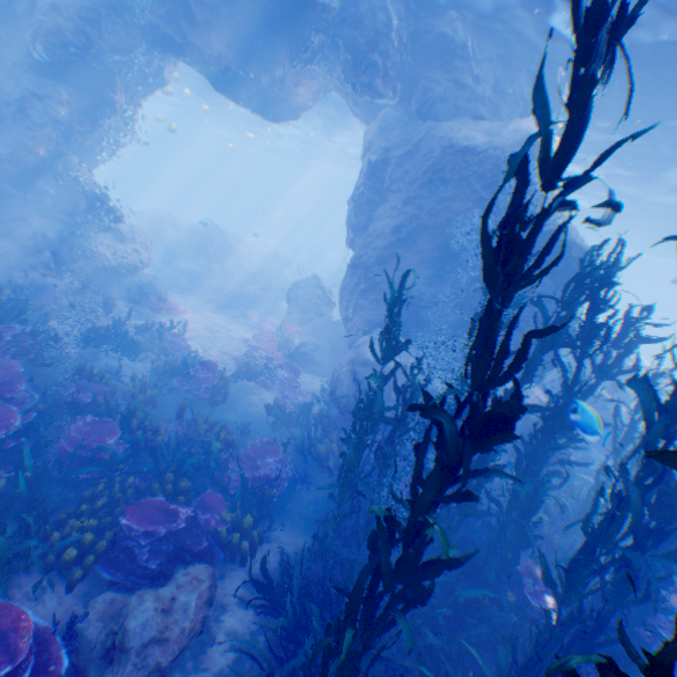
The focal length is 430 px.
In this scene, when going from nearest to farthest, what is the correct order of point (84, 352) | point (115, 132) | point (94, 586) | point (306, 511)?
1. point (94, 586)
2. point (306, 511)
3. point (84, 352)
4. point (115, 132)

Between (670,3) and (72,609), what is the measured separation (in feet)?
54.3

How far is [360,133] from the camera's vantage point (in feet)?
101

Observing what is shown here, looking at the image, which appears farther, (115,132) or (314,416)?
(115,132)

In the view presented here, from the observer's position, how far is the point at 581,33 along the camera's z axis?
2841mm

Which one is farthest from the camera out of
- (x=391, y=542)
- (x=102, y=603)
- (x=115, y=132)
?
(x=115, y=132)

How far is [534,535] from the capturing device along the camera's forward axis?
7599 mm

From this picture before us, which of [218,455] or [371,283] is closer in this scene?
[218,455]

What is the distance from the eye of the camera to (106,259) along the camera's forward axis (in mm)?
15838

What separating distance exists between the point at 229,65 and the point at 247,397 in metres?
11.6

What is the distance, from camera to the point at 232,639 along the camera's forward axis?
21.1 feet

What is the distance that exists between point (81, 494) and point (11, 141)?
513 inches

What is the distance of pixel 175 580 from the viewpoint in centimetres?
651

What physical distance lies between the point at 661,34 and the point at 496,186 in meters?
5.17

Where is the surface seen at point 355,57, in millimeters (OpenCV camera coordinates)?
(465, -8449, 12909)

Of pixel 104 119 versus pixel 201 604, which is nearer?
pixel 201 604

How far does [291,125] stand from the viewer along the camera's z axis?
35.0m

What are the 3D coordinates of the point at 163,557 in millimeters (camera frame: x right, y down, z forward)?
(-2874, 3554, 6921)

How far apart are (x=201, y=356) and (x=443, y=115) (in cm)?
1105

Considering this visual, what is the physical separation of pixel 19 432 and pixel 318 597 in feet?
19.5

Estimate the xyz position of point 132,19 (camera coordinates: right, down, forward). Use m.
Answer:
(-6.75, -10.39, 13.37)

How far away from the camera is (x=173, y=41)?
1345 centimetres

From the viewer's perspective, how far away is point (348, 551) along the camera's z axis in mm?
7881
